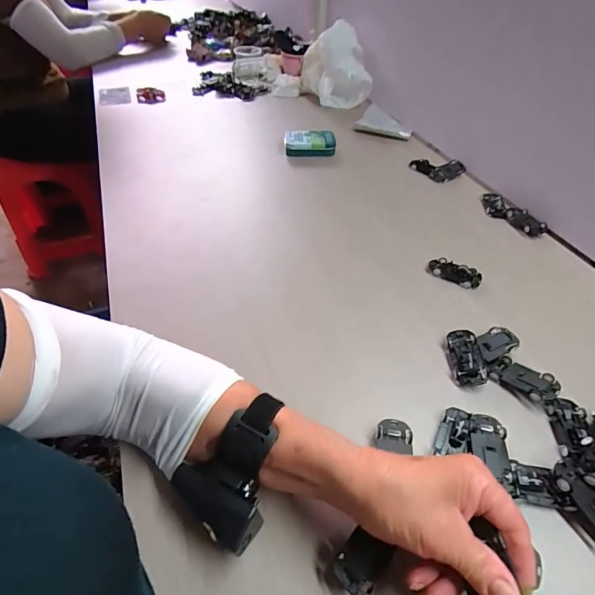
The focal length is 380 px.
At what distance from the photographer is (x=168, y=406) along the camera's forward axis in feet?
0.927

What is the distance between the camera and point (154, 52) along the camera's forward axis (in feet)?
3.930

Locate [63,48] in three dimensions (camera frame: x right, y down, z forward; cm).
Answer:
(-60.9, -64.8, 100.2)

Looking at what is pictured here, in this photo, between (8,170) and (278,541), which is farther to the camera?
(8,170)

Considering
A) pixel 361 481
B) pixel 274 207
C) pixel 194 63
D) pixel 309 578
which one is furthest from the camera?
pixel 194 63

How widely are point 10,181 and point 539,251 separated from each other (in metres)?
1.528

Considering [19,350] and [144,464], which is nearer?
[19,350]

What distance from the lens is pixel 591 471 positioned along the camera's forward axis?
0.302m

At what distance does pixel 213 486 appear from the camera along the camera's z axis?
0.896 feet

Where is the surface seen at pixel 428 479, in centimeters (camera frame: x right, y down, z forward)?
(8.1, 11.3, 23.9)

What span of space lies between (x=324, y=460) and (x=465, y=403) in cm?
17.9

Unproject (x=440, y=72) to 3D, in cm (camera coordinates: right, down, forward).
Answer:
(36.8, -57.9, 98.8)

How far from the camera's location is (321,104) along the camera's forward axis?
876mm

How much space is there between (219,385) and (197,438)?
0.133ft

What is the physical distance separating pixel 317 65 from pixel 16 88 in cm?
86.0

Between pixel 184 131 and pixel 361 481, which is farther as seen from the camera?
pixel 184 131

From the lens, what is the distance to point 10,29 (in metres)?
0.951

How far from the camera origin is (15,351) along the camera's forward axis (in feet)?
0.697

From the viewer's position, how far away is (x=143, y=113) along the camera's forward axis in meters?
0.853

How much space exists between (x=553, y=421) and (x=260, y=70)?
3.313ft

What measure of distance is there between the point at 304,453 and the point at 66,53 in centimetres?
122.7

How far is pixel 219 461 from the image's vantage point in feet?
0.910

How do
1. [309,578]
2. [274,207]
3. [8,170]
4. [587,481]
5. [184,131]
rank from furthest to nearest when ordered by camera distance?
[8,170], [184,131], [274,207], [587,481], [309,578]
